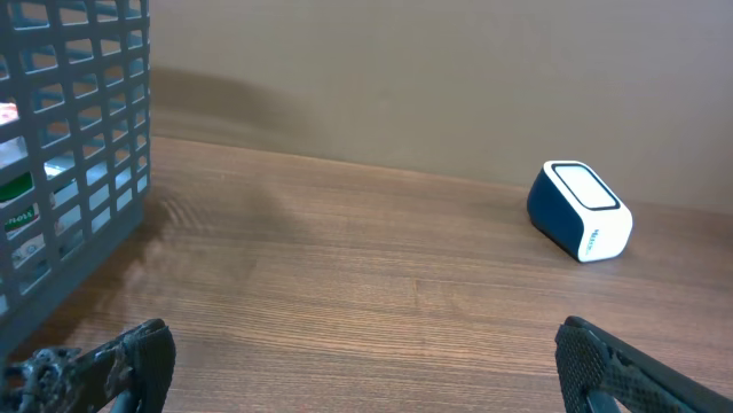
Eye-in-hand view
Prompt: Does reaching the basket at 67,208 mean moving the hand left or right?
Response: Left.

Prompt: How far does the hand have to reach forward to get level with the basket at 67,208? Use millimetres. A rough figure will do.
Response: About 171 millimetres.

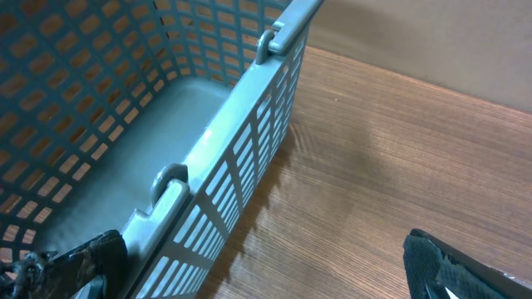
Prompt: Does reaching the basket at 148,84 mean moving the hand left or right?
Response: Left.

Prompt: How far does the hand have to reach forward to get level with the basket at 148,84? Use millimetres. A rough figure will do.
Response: About 376 millimetres.

